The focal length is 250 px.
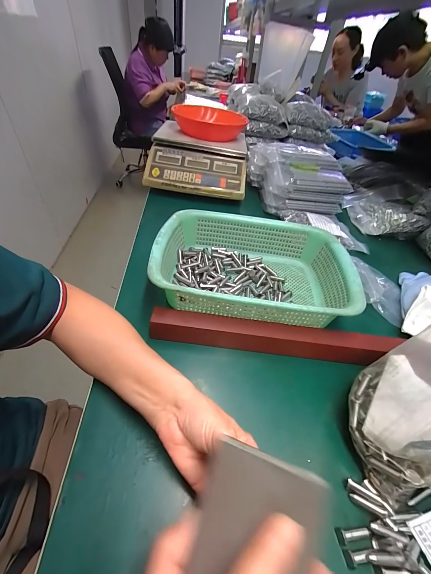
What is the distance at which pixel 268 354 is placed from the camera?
0.346m

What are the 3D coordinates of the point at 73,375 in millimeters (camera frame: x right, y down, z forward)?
(-267, 167, 469)

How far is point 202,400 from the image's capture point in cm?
22.4

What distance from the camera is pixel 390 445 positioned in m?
0.230

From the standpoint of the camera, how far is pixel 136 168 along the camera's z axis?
2136 millimetres

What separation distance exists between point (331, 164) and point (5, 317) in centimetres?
72.8

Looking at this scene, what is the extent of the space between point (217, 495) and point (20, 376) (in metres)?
0.442

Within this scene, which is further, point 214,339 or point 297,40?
point 297,40

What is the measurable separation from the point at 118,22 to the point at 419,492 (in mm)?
2424

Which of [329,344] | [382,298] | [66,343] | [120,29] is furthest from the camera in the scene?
[120,29]

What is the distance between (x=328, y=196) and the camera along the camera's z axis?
621 mm

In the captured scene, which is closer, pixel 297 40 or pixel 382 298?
pixel 382 298

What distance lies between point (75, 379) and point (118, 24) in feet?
7.029

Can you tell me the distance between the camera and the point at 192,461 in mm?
215

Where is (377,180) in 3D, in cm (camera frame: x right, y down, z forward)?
(50.6, -33.2, 77.6)

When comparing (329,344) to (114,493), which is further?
(329,344)

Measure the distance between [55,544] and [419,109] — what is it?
6.023 feet

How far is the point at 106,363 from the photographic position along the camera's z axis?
0.860ft

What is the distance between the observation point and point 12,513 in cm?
30.2

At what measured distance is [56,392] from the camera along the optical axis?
18.18 inches

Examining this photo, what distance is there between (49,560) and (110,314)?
207 millimetres

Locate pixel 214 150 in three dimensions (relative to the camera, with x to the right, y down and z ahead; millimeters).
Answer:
(-4, -345, 632)

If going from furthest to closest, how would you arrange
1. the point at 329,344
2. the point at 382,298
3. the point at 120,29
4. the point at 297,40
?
the point at 120,29 > the point at 297,40 > the point at 382,298 > the point at 329,344
